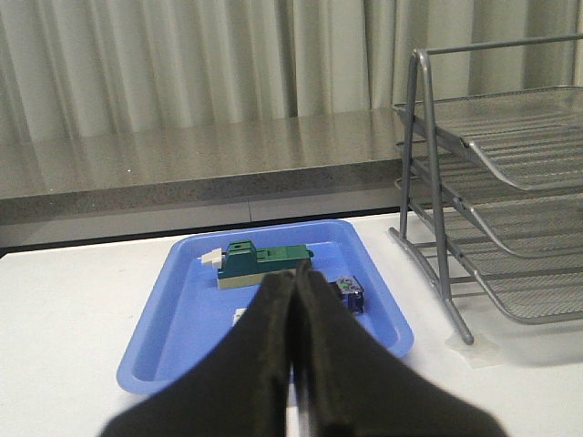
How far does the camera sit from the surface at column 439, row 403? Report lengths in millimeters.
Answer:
63 millimeters.
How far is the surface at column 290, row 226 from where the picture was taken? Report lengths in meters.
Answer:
Roughly 0.663 meters.
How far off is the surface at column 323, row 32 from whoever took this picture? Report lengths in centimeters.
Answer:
Roughly 107.5 centimeters from the viewpoint.
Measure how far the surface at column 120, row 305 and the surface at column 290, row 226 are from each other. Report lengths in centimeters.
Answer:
Looks like 25.2 centimeters.
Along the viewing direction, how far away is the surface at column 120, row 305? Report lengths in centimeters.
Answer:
The surface at column 120, row 305 sits about 55.8 centimeters away.
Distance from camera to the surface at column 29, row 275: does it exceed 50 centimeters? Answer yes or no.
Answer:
Yes
